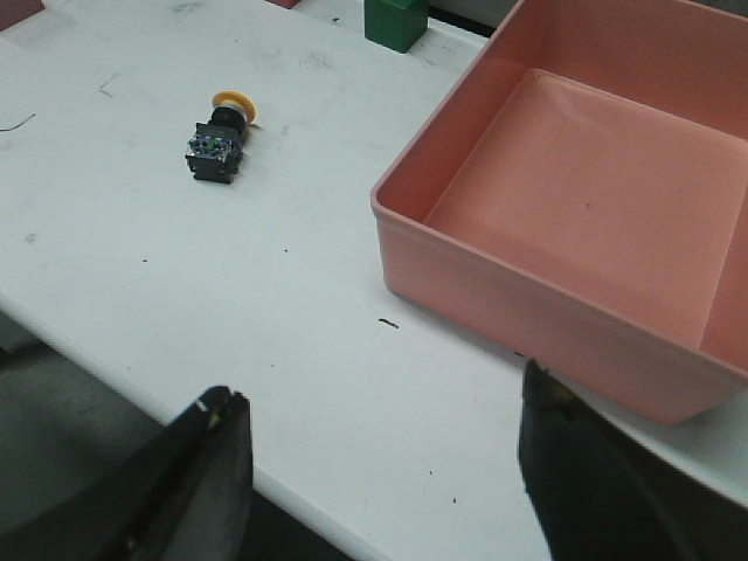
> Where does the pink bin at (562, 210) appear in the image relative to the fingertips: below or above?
above
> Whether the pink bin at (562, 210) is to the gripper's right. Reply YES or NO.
YES
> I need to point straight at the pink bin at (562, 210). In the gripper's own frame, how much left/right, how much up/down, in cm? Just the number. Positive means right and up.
15.1, -5.1
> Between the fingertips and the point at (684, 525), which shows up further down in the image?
the point at (684, 525)
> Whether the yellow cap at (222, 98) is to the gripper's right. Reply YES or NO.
NO
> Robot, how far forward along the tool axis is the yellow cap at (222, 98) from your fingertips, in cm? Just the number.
42.2
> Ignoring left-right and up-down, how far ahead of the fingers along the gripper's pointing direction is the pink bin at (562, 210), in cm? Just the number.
36.0
